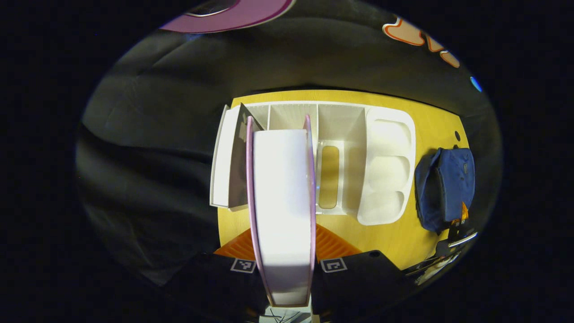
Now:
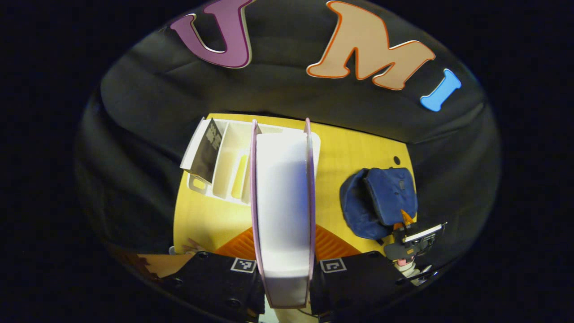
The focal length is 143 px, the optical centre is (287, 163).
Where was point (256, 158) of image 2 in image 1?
moved
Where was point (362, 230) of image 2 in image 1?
[430, 222]
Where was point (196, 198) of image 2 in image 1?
[244, 212]
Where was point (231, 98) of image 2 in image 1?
[260, 72]
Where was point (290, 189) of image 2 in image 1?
moved
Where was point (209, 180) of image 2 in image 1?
hidden
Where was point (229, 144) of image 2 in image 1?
hidden
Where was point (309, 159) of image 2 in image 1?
moved
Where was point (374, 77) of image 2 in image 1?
out of view
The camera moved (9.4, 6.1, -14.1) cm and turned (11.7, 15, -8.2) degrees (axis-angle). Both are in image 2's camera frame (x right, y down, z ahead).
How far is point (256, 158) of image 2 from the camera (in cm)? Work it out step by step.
Match in image 1: it moved, so can't triangulate
Depth by eye ≈ 8.9 cm
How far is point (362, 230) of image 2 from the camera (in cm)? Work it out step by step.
Match in image 1: (430, 222)
Lens distortion: too large to triangulate
Depth by eye ≈ 46.5 cm
